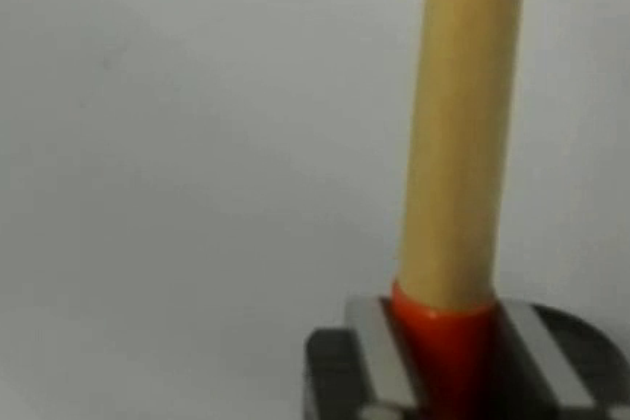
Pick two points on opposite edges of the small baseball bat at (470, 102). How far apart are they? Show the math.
Real size ≈ 1.3 cm
Edge pixels: (414, 97), (509, 107)
Size in pixels = √((509 − 414)² + (107 − 97)²) = 96 px
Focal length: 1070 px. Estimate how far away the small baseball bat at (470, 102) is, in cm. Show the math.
Depth = focal length × real size / size in pixels = 1070 × 1.3 / 96 = 14.5 cm
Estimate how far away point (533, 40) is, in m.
0.225
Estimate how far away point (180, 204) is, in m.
0.270
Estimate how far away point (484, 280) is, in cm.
15.7
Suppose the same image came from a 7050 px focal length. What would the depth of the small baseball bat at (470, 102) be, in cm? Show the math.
Depth = focal length × real size / size in pixels = 7050 × 1.3 / 96 = 95.5 cm
